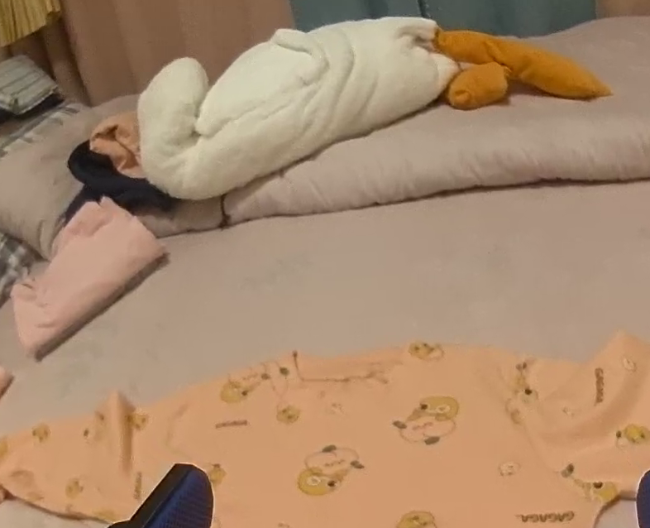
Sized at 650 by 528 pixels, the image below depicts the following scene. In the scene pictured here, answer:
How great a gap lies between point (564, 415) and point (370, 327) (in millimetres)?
214

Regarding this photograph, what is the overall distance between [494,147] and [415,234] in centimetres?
15.7

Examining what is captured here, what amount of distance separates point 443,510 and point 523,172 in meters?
0.458

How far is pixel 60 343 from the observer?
0.661 metres

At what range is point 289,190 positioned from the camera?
0.747 m

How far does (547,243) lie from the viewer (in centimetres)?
50.8

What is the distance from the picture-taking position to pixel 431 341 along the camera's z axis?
436mm

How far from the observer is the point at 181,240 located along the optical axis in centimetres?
82.2

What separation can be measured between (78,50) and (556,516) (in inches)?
73.13

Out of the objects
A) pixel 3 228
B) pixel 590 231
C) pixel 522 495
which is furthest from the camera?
pixel 3 228

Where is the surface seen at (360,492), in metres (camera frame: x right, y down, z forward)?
(0.021, 0.154, 0.322)

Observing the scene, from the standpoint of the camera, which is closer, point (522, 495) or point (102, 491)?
point (522, 495)

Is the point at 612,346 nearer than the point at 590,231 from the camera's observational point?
Yes

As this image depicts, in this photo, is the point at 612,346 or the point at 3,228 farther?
the point at 3,228

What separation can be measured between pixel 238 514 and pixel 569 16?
53.86 inches

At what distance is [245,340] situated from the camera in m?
0.525

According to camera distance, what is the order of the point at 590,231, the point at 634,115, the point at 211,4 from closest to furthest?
the point at 590,231, the point at 634,115, the point at 211,4

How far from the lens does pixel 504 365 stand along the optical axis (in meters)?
0.371

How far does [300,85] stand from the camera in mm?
716

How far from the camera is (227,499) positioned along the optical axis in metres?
0.350

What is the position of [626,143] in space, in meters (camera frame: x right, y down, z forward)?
(0.368, -0.163, 0.549)

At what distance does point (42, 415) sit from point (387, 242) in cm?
46.9

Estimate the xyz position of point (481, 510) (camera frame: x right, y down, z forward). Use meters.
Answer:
(0.092, 0.150, 0.276)
